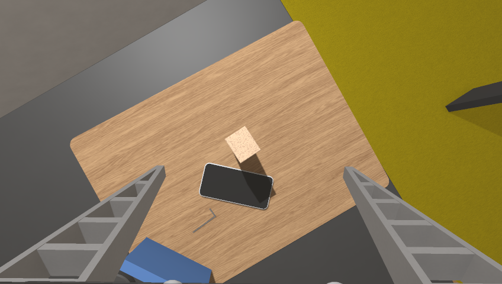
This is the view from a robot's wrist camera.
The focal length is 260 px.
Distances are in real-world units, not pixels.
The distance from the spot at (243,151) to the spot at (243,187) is 19.0 cm.
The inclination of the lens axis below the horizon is 87°.
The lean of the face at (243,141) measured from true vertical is 90°.
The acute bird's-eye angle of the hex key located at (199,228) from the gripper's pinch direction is 36°.
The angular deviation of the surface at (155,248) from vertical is 0°.
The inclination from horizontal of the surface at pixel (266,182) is 0°.
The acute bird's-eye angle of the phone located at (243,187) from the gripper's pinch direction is 12°.
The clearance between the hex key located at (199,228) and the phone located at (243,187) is 2.3 cm.
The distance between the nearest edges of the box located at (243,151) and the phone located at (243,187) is 2.2 cm.
